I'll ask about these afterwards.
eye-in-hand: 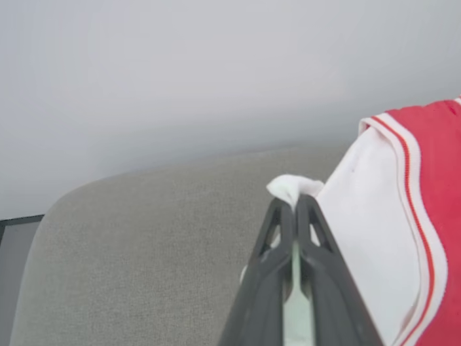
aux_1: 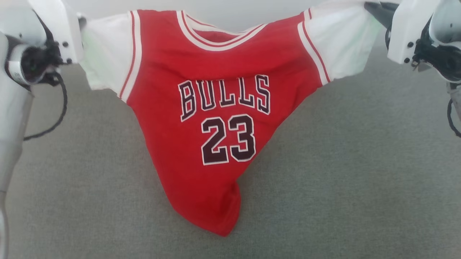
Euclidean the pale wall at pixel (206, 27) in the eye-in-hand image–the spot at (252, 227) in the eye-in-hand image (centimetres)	25.6
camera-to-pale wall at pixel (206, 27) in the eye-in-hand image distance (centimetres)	40.8
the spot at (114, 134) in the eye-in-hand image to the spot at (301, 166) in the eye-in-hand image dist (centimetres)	33.2
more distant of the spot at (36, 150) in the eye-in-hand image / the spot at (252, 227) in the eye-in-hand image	spot at (36, 150) in the eye-in-hand image
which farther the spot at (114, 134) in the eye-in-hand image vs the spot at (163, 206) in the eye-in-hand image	spot at (114, 134) in the eye-in-hand image
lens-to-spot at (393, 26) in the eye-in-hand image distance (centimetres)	38.1
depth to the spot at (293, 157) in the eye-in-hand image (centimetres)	46.5
